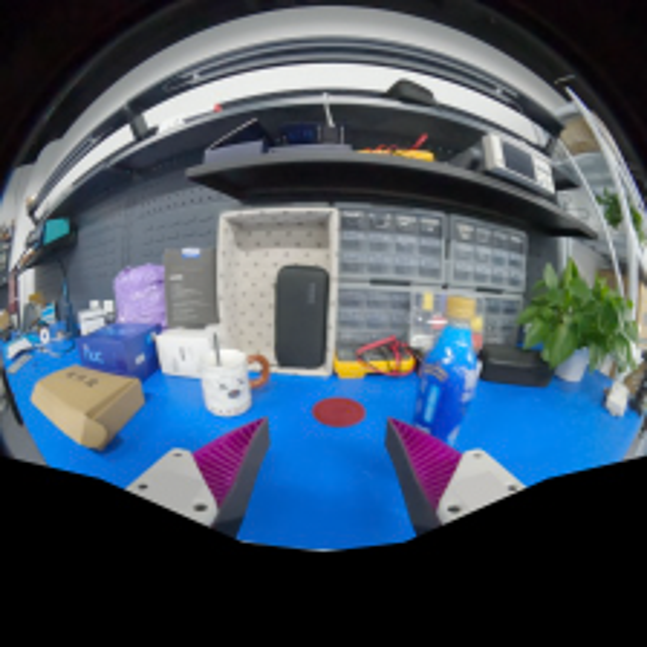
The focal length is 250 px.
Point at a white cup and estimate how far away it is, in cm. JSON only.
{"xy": [226, 385], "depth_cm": 35.5}
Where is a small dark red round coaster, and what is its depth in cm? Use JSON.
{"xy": [339, 411], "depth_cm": 40.4}
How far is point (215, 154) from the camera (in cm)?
42.9
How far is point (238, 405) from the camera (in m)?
0.372
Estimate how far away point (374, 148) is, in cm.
59.2
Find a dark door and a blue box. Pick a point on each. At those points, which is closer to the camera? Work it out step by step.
Dark door: at (284, 290), depth ~ 50.0 cm
Blue box: at (119, 350), depth ~ 38.0 cm
Comparison: 38.0 < 50.0
Closer: blue box
